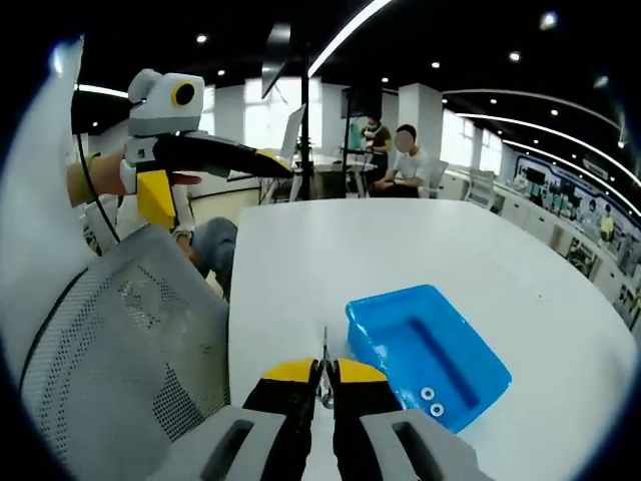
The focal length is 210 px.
> how far is the surface at (259,365) from the surface at (307,363) in real life
A. 26.8 cm
B. 14.4 cm
B.
> Which is further off, the surface at (259,365) or the surface at (470,139)?
A. the surface at (470,139)
B. the surface at (259,365)
A.
> Is it the case that the surface at (378,130) lies farther from the camera than the surface at (307,363)?
A. Yes
B. No
A.
